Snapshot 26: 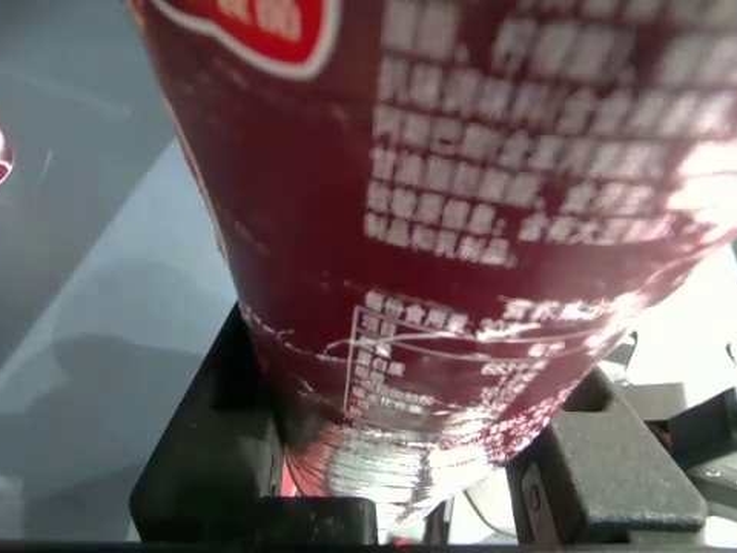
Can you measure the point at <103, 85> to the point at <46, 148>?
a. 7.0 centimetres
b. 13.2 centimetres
a
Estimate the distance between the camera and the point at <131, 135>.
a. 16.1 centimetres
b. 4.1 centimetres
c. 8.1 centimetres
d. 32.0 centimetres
d
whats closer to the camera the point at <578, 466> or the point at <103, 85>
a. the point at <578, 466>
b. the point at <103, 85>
a
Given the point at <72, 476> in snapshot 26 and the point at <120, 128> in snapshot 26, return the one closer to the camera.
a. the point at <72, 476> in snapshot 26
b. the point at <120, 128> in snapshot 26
a
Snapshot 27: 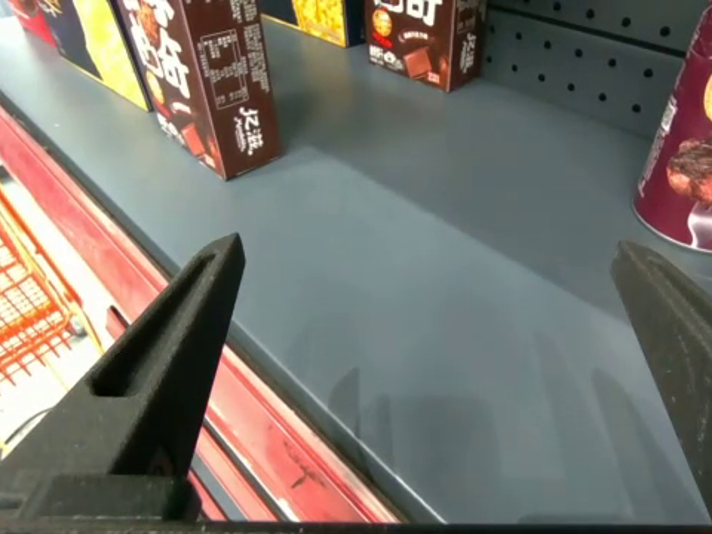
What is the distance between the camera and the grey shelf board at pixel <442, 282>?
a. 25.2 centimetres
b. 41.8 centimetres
a
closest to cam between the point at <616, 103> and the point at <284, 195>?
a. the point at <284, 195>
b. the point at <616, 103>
a
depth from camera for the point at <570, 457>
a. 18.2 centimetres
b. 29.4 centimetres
a
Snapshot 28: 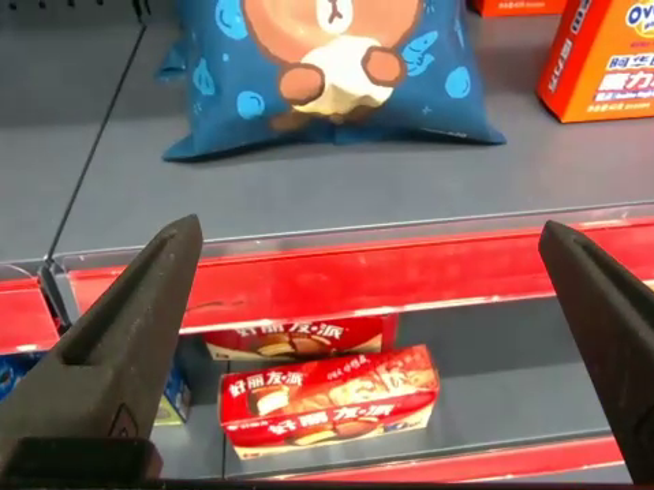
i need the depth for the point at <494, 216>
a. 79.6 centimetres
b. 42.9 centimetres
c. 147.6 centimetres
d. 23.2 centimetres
d
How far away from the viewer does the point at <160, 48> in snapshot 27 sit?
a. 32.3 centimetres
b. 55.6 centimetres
a
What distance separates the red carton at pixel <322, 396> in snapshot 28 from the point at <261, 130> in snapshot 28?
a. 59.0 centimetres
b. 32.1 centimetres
b
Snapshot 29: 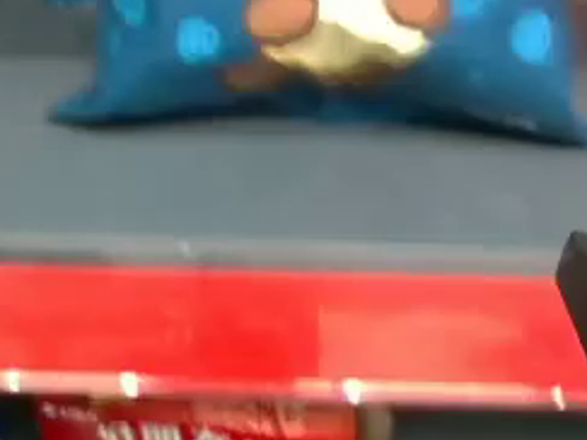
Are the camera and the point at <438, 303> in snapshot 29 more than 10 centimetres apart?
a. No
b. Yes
b
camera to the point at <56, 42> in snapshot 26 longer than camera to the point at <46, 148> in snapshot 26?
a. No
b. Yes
b
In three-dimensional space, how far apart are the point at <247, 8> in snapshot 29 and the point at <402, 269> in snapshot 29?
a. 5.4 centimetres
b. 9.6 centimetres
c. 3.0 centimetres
b
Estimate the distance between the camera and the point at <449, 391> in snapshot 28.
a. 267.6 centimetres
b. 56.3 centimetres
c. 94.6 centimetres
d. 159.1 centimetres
b
